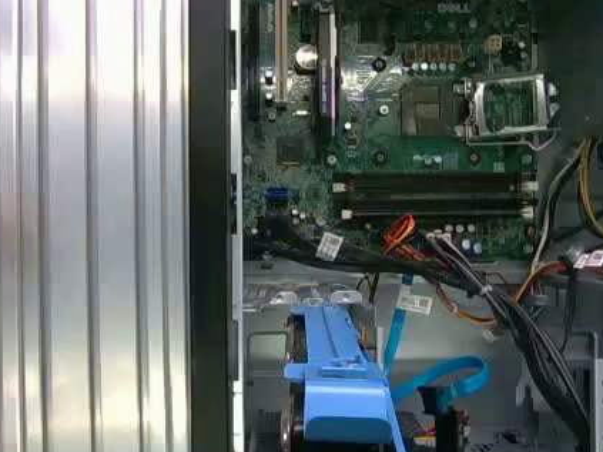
The spot at <146, 143> or the spot at <214, 261>, which one's closer?
spot at <214, 261>

Guess how far the spot at <255, 370> is from the lens. Give it in metres. Digits only.
0.457

distance the spot at <255, 370> and the spot at <586, 139>
Give it in metres. Digits only.
0.318

Find the depth of the spot at <221, 32>. Give it in metres. Digits only.
0.291

Is the spot at <177, 23> nearer than 1 m to the camera or not? (yes/no)
yes

The spot at <586, 139> — depth, in metres? Digits only.
0.439

How far away from the viewer does the spot at <6, 136> sit, in metres? Digits only.
0.457

